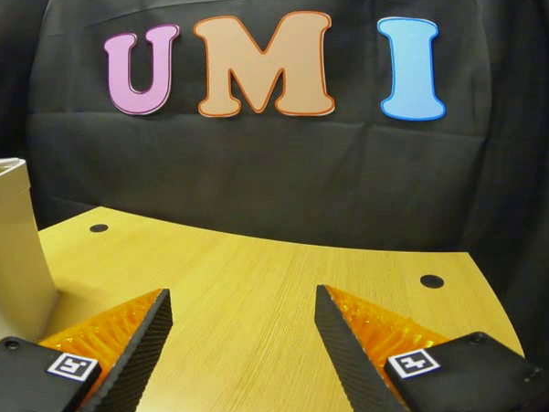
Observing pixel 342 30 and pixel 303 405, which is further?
pixel 342 30

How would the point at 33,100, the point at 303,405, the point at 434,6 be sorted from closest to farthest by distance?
the point at 303,405
the point at 434,6
the point at 33,100

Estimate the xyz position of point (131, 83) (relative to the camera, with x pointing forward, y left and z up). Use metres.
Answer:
(0.770, 0.428, 0.423)

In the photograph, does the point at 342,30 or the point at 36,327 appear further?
the point at 342,30

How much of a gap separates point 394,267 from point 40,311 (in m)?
0.665

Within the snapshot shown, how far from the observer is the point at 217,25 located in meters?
0.667

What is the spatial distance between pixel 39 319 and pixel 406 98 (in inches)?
33.96

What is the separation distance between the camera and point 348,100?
0.650 meters

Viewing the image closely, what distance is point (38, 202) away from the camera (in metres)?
0.955

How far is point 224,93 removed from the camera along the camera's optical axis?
71.8cm

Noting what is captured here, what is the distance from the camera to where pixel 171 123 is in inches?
30.55

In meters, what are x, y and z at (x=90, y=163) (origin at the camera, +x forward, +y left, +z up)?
(0.874, 0.618, 0.157)

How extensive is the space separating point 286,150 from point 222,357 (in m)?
0.542

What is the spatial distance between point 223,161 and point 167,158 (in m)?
0.175

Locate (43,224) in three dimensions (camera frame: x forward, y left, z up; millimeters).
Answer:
(964, 936, -104)

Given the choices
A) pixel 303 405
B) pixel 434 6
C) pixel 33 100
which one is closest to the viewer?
pixel 303 405

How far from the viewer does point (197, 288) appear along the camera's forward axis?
51.0 centimetres

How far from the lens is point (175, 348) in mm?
357

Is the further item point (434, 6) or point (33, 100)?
point (33, 100)

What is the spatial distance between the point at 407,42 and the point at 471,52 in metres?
0.176

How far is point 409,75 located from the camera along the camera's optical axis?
23.31 inches

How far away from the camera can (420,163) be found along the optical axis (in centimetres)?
64.3

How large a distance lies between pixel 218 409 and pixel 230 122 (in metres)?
0.697
